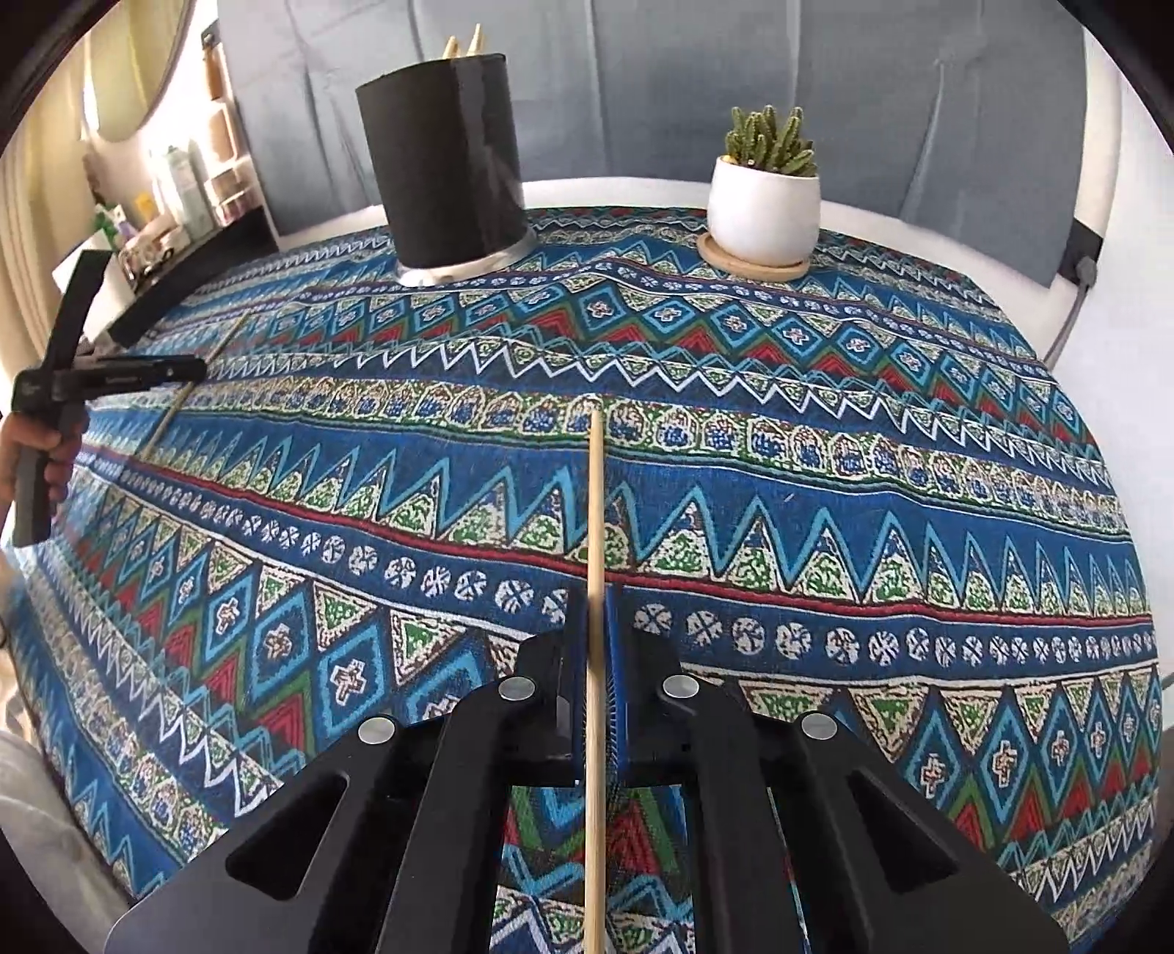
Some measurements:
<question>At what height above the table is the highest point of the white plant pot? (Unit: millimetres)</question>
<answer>Measured up from the table, the highest point of the white plant pot is at 66 mm.</answer>
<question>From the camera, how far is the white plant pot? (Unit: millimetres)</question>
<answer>Along the camera's viewing axis, the white plant pot is 230 mm out.</answer>
